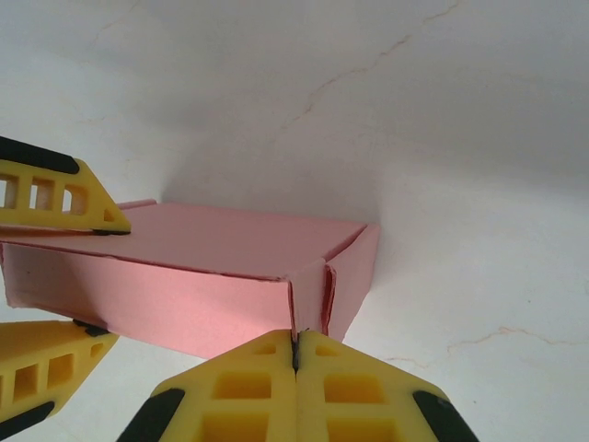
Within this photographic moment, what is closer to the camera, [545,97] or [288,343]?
[288,343]

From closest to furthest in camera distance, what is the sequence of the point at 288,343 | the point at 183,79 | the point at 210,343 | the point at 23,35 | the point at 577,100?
the point at 288,343 < the point at 210,343 < the point at 577,100 < the point at 183,79 < the point at 23,35

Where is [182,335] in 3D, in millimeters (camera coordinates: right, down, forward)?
(-36, 38, 119)

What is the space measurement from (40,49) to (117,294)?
0.292m

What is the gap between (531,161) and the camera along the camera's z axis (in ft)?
0.594

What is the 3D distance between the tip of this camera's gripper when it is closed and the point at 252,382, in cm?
2.4

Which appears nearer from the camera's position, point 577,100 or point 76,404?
point 577,100

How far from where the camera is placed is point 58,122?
296mm

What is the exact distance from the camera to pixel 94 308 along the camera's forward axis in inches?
5.30

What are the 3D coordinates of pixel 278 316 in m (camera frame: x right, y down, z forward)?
(-0.004, 0.026, 0.100)

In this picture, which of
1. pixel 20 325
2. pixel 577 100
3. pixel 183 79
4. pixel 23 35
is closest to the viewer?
pixel 20 325

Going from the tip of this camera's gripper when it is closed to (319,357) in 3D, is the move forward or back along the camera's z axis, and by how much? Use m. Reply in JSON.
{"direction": "back", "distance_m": 0.018}

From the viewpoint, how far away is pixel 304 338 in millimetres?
85

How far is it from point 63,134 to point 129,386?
20.7 centimetres

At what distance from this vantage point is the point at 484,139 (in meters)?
0.188

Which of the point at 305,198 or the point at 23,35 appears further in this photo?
the point at 23,35

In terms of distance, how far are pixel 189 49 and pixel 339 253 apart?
7.81 inches

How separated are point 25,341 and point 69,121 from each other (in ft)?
0.727

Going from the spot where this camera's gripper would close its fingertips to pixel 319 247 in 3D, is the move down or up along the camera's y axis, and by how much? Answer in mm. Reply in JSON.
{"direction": "up", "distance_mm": 24}

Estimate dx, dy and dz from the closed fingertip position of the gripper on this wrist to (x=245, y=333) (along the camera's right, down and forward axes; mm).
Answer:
(-15, 0, 13)

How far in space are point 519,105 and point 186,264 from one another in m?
0.180

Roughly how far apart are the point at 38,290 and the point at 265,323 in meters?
0.105

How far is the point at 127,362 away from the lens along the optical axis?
0.887 feet

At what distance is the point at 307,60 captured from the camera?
0.222 meters

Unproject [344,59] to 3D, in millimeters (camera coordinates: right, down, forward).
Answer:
(31, -96, 214)

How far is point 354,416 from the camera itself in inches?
2.28

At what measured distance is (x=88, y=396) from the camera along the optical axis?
28.4cm
